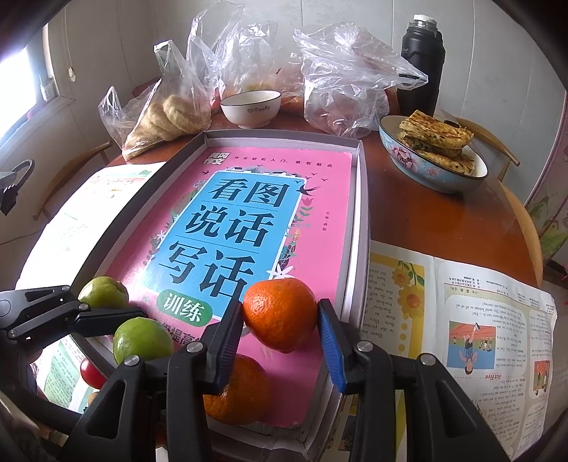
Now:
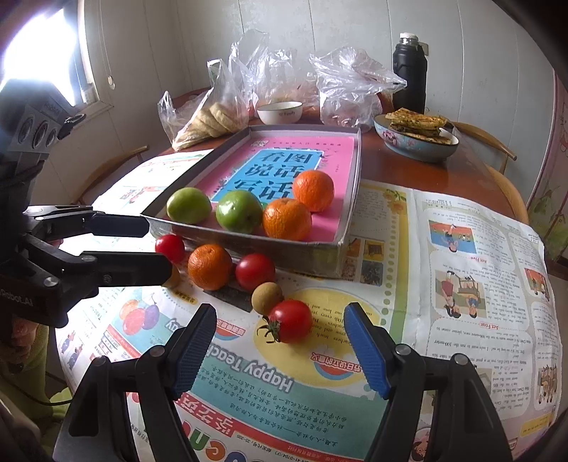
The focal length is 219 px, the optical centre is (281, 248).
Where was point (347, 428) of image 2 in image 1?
out of view
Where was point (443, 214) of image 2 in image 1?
[468, 305]
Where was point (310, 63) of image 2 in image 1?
[294, 41]
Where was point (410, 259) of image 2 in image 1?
hidden
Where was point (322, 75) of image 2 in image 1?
[309, 58]
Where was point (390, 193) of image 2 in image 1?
[403, 270]
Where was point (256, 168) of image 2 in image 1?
[202, 217]
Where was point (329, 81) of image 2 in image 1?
[319, 65]
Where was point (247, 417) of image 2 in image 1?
out of view
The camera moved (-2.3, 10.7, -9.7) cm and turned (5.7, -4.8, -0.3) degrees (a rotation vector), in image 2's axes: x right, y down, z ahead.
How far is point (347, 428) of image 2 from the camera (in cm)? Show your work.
Same point in image 1: out of view, so can't triangulate
Depth ~ 9.6 cm
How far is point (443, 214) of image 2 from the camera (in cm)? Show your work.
Same point in image 1: (468, 305)
Lens distortion: too large to triangulate
Depth ~ 21.5 cm
